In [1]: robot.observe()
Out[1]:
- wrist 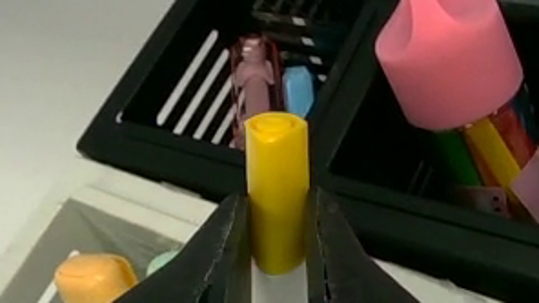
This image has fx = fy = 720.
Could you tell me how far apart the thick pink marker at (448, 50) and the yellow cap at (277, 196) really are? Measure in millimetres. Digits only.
101

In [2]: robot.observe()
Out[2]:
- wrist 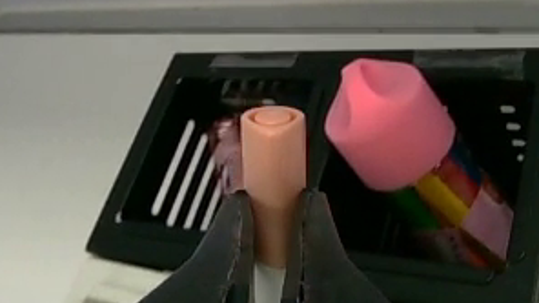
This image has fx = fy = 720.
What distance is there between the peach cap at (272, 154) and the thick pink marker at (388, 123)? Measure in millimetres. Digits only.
124

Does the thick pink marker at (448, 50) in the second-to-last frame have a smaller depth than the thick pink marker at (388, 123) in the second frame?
Yes

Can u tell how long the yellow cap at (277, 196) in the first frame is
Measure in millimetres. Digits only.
32

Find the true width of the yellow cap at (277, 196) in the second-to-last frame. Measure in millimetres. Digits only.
11

